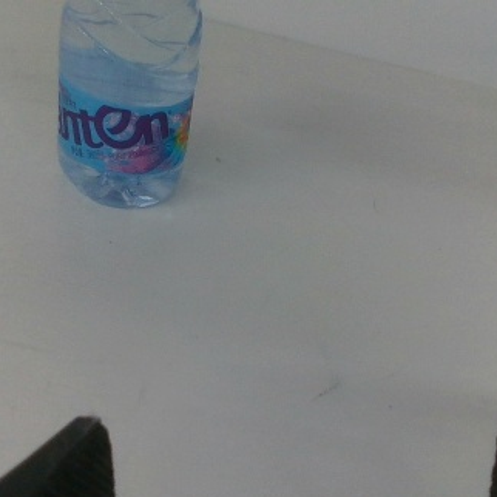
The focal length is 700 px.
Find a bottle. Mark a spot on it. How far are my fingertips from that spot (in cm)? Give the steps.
Where the fingertips would meet: pixel (309, 462), depth ≈ 11.9 cm
Bottle: pixel (131, 39), depth ≈ 32.0 cm
Ahead = object depth - fingertip depth = 32.0 - 11.9 = 20.1 cm
Right of the fingertips ≈ -7.0 cm
Down from the fingertips ≈ -14.0 cm
Total distance = √(ahead² + right² + down²) = √(20.1² + (-7.0)² + (-14.0)²) = 25.5 cm
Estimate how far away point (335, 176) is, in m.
0.441
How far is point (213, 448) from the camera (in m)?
0.271
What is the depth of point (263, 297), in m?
0.342
